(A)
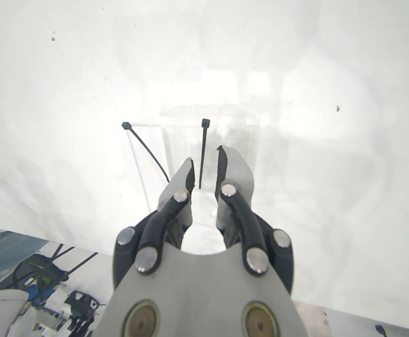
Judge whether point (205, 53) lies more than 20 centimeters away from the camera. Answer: no
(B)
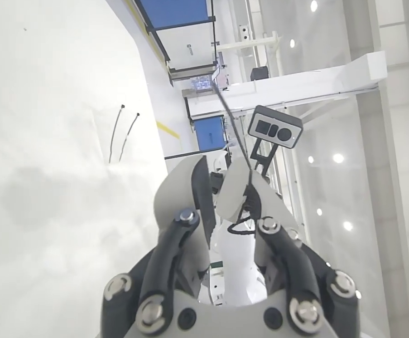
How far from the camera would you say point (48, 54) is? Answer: 29.0 centimeters
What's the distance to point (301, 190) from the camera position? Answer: 565.6 centimeters
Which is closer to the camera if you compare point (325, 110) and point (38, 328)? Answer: point (38, 328)
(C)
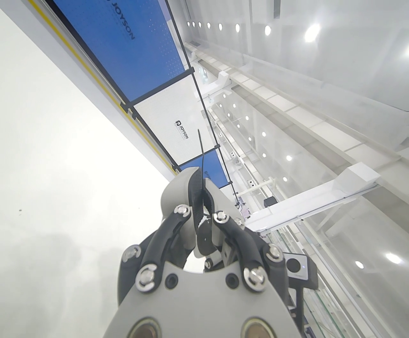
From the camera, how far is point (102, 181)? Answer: 27.4 centimeters
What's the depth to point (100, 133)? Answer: 32.9 centimeters
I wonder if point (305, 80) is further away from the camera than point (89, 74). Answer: yes
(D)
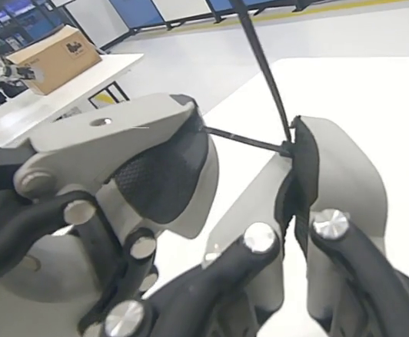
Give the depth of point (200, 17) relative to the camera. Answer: 412.0 centimeters
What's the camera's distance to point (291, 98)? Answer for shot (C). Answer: 501.5 centimeters
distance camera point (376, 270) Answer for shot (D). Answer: 7.0 centimeters
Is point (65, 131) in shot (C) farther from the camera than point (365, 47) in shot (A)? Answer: yes
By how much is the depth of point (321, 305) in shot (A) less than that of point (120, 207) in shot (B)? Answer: 17.2 centimeters
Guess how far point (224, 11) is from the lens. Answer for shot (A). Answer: 9.5 centimeters
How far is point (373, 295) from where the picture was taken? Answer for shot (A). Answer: 17.9 centimeters
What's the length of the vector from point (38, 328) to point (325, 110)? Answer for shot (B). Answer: 530.6 centimeters
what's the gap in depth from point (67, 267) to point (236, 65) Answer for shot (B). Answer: 523.7 centimeters
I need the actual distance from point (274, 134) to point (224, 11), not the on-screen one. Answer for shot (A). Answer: 9.4 centimeters
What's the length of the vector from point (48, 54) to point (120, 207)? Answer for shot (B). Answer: 24.3 centimeters
